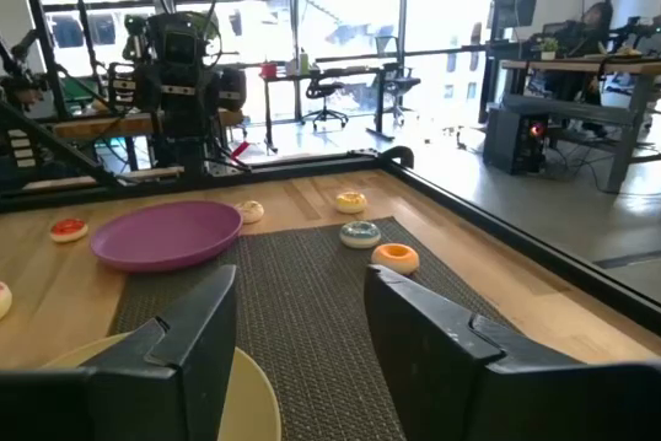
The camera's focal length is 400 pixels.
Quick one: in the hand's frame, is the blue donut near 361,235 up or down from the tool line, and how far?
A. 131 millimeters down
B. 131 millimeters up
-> A.
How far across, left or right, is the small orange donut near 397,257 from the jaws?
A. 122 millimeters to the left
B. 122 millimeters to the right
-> B.
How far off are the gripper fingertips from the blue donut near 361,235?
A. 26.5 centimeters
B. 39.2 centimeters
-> B.
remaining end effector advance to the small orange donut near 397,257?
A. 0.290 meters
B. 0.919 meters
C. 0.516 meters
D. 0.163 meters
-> A.
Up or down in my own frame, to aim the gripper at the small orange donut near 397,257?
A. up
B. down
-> B.
